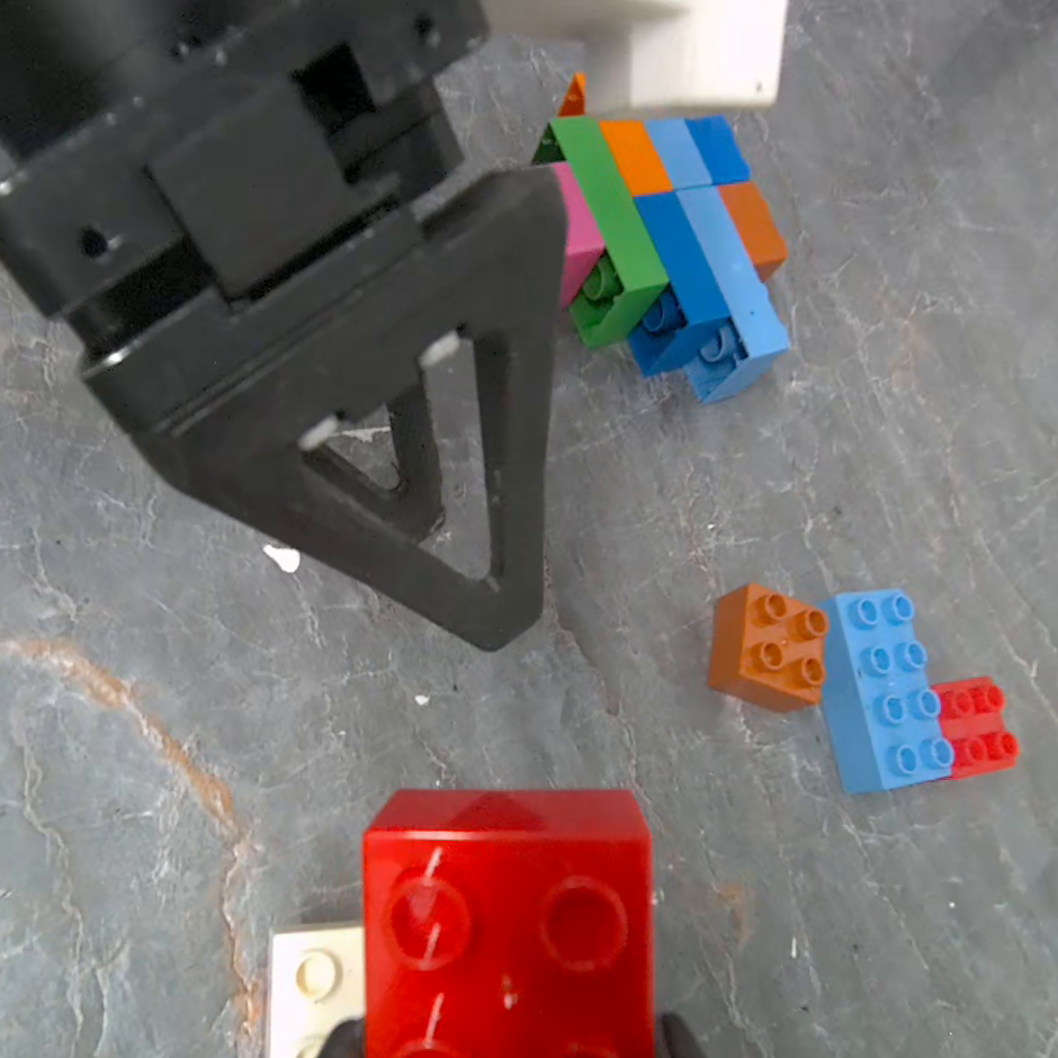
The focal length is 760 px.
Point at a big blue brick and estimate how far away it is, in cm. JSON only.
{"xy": [881, 704], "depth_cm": 25.5}
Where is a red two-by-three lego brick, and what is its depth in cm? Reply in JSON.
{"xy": [507, 882], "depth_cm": 8.1}
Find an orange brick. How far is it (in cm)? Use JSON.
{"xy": [769, 634], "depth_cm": 25.4}
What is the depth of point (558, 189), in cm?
10.6
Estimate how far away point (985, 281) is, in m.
0.372
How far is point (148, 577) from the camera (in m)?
0.207
